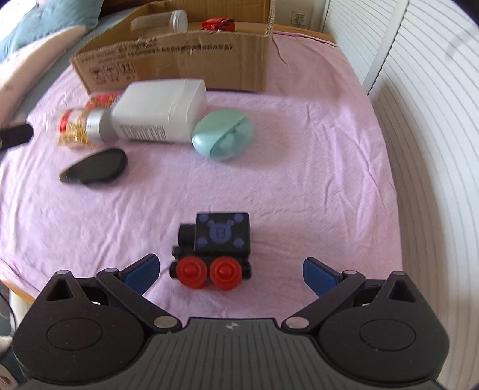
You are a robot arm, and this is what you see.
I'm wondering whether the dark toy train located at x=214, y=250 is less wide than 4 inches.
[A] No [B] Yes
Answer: B
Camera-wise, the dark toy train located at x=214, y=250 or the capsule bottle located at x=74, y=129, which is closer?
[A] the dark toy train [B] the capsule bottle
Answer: A
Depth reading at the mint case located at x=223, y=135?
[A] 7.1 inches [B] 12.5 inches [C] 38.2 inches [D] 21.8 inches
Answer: A
